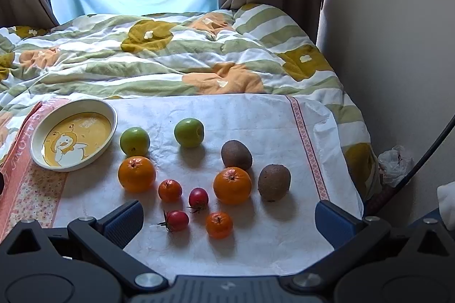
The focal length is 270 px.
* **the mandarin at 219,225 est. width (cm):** 4
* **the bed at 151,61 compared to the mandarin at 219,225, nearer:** mandarin
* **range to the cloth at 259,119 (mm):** 550
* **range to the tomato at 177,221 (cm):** 37
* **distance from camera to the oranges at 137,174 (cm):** 40
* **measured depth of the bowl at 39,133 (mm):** 472
